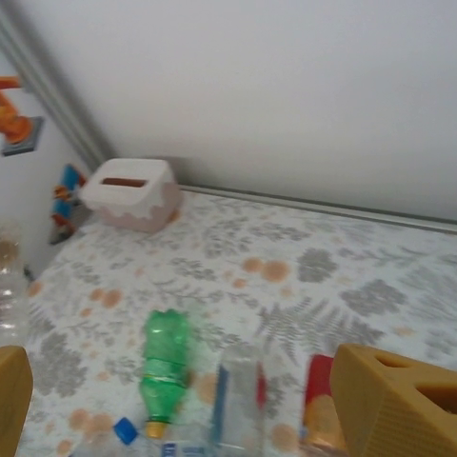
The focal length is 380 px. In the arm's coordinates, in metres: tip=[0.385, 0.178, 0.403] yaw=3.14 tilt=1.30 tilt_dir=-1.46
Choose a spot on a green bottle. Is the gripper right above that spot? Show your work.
Green bottle: at (164, 376)
Spot straight below the gripper: below the image
Gap right in the image: about -0.163 m
Gap up in the image: about 0.172 m
Image right, in the arm's axes = (cos(yaw), sin(yaw)) = (cos(3.14), sin(3.14)) = (-1.000, 0.002)
Image up, in the arm's axes = (-sin(yaw), cos(yaw)) = (-0.002, -1.000)
Move = gap right * image right + gap up * image up = -0.163 * (-1.000, 0.002) + 0.172 * (-0.002, -1.000) = (0.163, -0.172) m
Goal = tip + move = (0.385, 0.178) + (0.163, -0.172) = (0.548, 0.006) m
Length of the move = sqrt(0.163^2 + (-0.172)^2) = 0.237 m
Lined up (within 0.02 m)? 0.237 >= 0.02, so no
